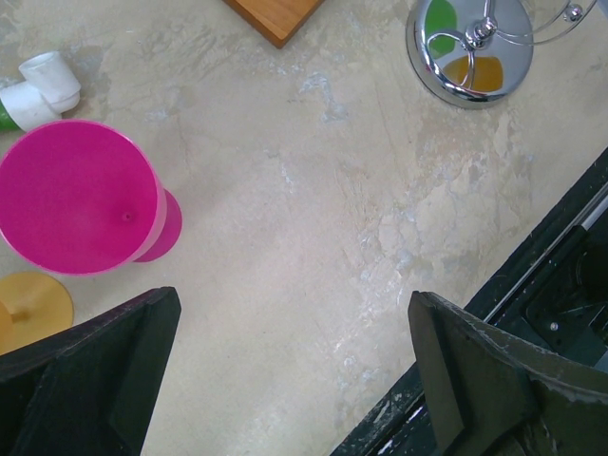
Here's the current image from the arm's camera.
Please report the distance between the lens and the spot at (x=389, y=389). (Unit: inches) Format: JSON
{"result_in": 16.4}
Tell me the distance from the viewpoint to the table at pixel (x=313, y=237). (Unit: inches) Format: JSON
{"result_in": 16.1}
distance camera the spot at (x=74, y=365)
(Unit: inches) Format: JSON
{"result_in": 3.3}
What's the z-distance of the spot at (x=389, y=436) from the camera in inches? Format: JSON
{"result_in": 16.3}
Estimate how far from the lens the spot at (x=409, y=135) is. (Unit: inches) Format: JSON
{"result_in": 17.1}
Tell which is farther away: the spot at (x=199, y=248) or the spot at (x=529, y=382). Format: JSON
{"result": "spot at (x=199, y=248)"}
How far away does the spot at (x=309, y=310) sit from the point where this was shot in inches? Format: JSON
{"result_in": 16.0}
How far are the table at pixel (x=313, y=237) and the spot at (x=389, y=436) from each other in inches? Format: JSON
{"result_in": 8.6}
